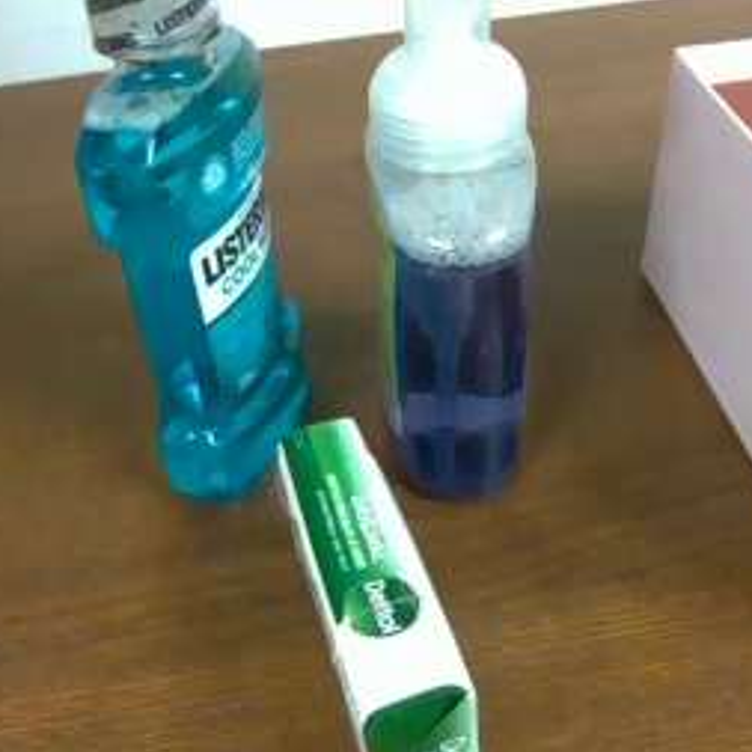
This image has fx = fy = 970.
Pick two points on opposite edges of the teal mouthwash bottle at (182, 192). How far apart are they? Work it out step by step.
Actual size ≈ 4.7 cm
Edge pixels: (87, 208), (260, 180)
Apparent size = √((260 − 87)² + (208 − 180)²) = 175 px
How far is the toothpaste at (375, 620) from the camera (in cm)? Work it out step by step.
Actual size ≈ 2.5 cm
Edge pixels: (329, 634), (437, 602)
Apparent size = √((437 − 329)² + (634 − 602)²) = 113 px
Depth = focal length × actual size / apparent size = 970 × 2.5 / 113 = 21.5 cm
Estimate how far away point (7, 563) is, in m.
0.308
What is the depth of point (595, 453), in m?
0.325
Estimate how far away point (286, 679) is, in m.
0.269
